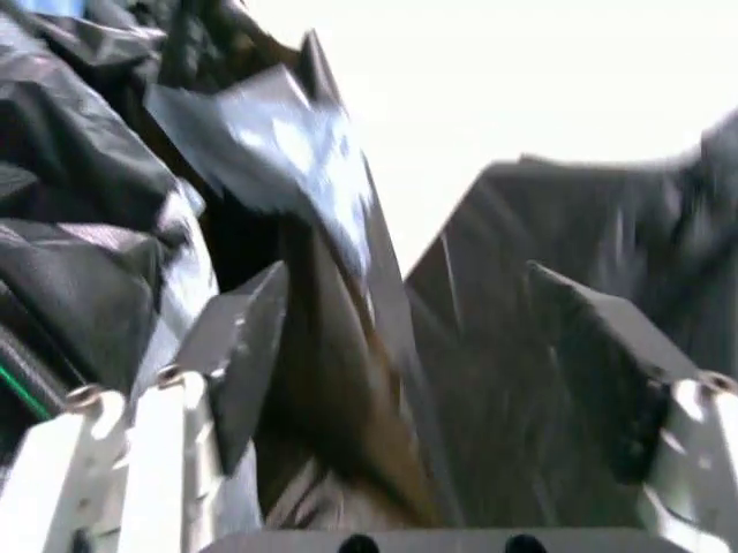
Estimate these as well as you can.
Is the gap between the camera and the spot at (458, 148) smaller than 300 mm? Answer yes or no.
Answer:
No.
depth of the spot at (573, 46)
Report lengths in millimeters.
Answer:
384 mm.
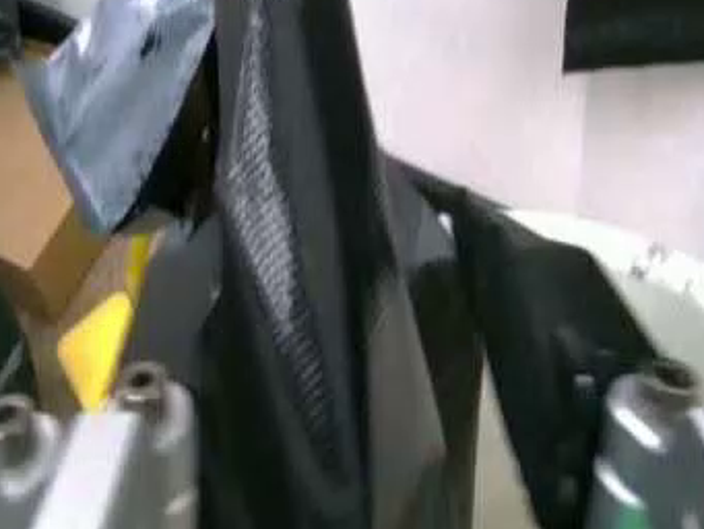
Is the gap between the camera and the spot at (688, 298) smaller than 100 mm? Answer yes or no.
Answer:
No.
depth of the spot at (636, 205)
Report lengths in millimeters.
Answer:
491 mm.
